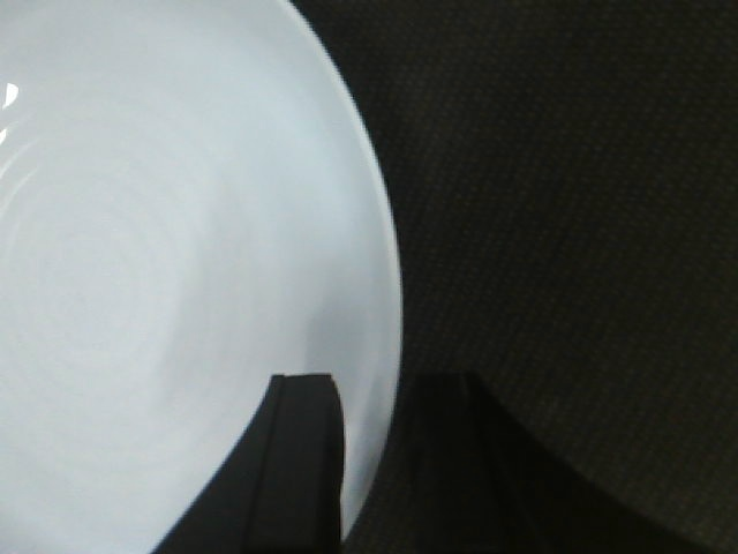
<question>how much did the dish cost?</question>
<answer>i can't tell what it cost from a photo.</answer>
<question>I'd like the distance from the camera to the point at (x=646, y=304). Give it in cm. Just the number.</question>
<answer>11.7</answer>
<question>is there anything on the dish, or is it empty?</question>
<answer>the part in view is empty</answer>
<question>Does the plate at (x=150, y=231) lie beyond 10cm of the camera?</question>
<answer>Yes.</answer>
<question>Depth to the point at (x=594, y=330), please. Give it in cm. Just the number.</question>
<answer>12.0</answer>
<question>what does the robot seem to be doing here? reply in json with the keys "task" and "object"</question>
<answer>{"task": "gripping or reaching for the rim", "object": "white round dish"}</answer>
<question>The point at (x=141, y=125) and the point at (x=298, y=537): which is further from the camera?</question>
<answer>point at (x=141, y=125)</answer>
